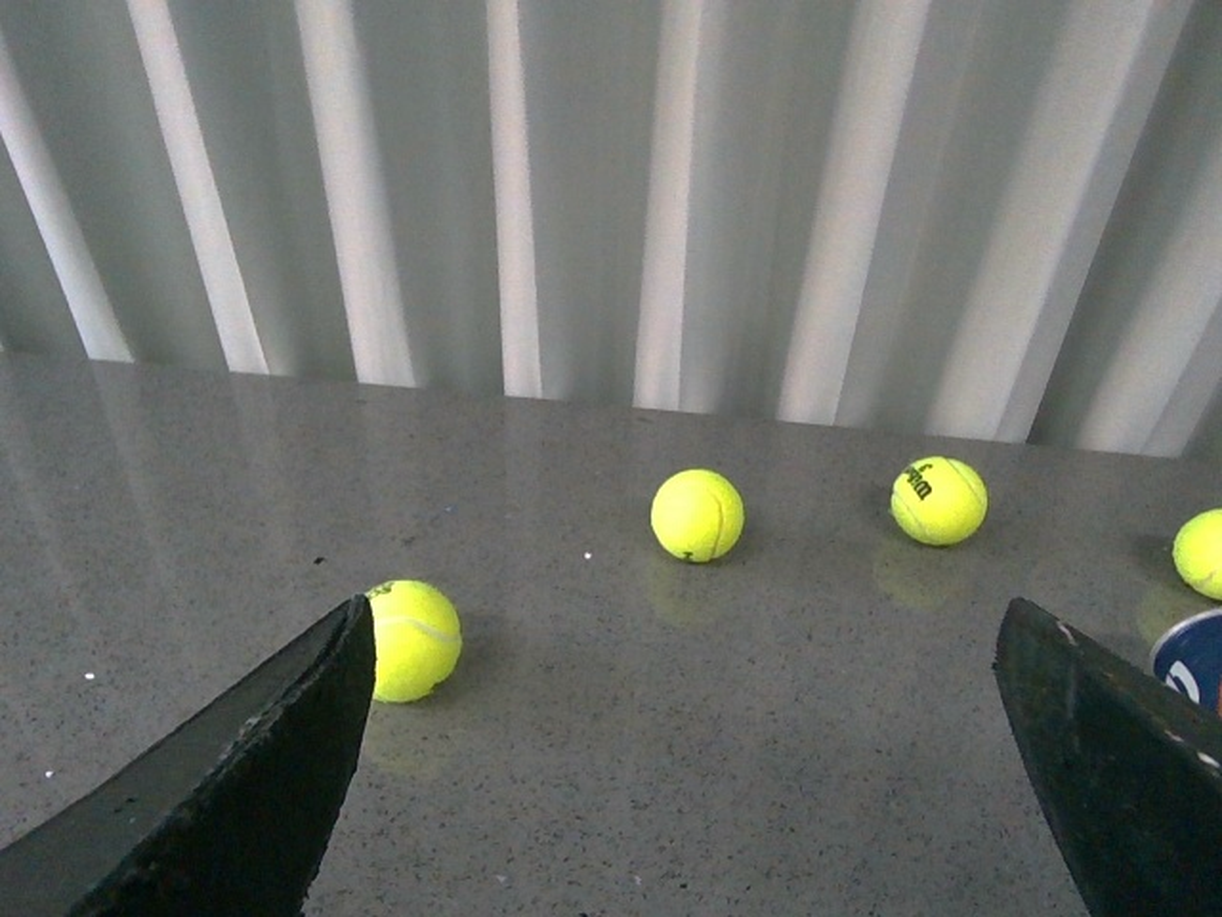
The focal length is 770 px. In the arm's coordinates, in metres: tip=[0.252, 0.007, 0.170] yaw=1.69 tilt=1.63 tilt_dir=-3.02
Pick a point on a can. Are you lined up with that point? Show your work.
Can: at (1188, 661)
Going straight down, the gripper lands: below the image
Offset right in the image ≈ 0.291 m
Offset up in the image ≈ 0.217 m
Image right, in the arm's axes = (cos(yaw), sin(yaw)) = (cos(1.69), sin(1.69)) = (-0.119, 0.993)
Image up, in the arm's axes = (-sin(yaw), cos(yaw)) = (-0.993, -0.119)
Move = offset right × image right + offset up × image up = 0.291 × (-0.119, 0.993) + 0.217 × (-0.993, -0.119) = (-0.250, 0.263) m
Target = tip + move = (0.252, 0.007) + (-0.250, 0.263) = (0.002, 0.270) m
Length of the move = √((-0.250)² + 0.263²) = 0.363 m
Lined up (within 0.02 m)? 0.363 ≥ 0.02, so no
